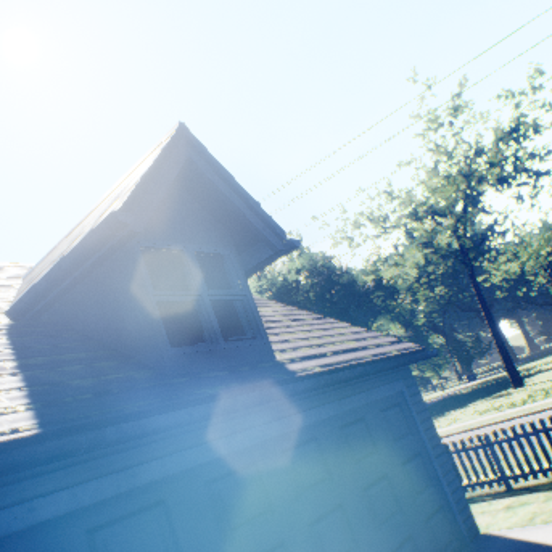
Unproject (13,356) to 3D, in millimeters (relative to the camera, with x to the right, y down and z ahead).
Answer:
(-2722, 834, 4957)

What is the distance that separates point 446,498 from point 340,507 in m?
3.38

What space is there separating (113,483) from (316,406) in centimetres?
359

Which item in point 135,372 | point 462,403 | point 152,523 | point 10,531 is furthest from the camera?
point 462,403

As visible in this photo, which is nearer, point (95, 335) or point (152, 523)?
point (152, 523)

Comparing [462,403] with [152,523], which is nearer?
[152,523]

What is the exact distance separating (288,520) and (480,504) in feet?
24.1

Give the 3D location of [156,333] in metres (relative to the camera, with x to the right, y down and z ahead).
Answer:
(-1.35, 0.67, 5.63)

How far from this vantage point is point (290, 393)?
6040 millimetres

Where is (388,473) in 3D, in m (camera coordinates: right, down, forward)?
(1.71, 3.08, 7.91)

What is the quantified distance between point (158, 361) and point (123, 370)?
1.47 feet

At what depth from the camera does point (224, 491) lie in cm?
510

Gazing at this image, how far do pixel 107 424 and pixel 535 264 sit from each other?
80552mm

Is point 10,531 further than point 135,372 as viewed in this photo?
No

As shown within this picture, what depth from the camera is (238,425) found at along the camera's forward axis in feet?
18.6

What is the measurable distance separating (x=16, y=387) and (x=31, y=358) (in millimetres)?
859

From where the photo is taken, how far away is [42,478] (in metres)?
3.62

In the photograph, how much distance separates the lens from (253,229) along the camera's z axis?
7467 mm

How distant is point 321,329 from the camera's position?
10.3 m

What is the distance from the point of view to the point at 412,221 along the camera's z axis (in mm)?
48032

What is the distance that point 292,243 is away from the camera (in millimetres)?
7750

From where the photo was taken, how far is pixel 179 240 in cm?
676

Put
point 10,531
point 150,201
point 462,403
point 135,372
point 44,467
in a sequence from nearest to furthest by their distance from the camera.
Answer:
point 10,531, point 44,467, point 135,372, point 150,201, point 462,403
